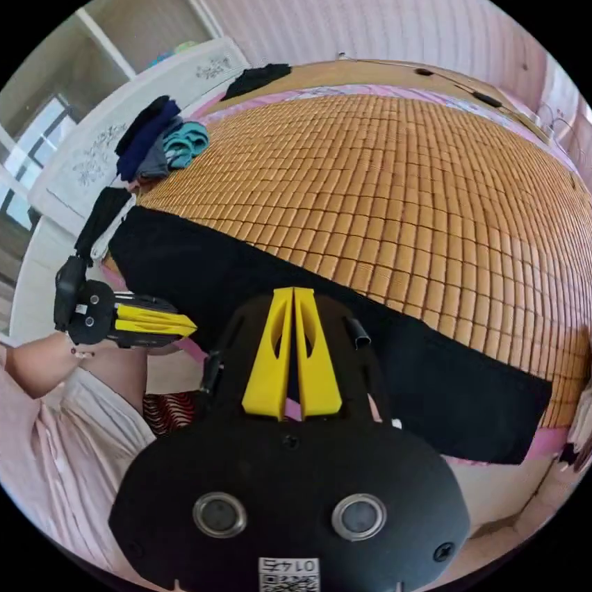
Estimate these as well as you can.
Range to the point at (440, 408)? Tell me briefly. About 17.0 centimeters.
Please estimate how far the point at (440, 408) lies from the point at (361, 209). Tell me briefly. ~30.4 centimeters
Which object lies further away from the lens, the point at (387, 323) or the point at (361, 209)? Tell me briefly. The point at (361, 209), by depth.
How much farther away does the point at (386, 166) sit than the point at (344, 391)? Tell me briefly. About 24.4 centimeters further away.
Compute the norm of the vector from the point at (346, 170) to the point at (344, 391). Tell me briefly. Around 39.7 centimeters, point to point.
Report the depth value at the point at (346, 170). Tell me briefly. Around 33.2 centimeters.
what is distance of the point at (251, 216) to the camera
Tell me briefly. I'd say 35.7 centimeters.
